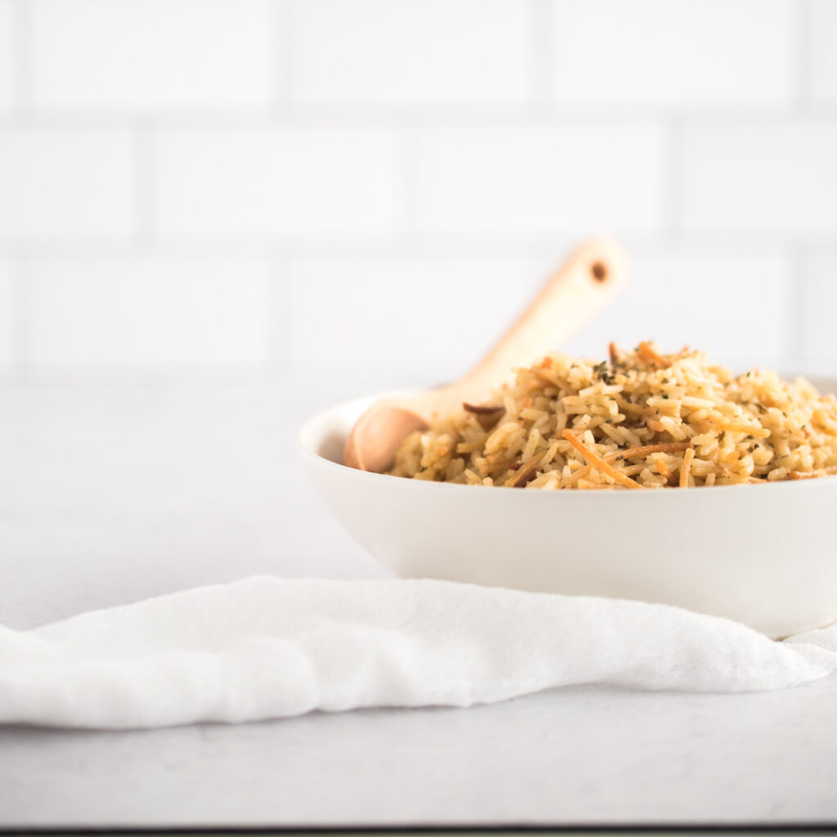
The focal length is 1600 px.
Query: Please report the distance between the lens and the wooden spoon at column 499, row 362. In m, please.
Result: 0.693
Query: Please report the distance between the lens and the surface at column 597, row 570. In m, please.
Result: 0.587
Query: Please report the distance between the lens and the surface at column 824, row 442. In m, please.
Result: 0.627
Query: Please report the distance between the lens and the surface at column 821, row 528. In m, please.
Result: 0.584
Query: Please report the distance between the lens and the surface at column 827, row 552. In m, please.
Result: 0.589
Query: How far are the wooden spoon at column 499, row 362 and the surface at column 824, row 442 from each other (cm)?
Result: 14.4
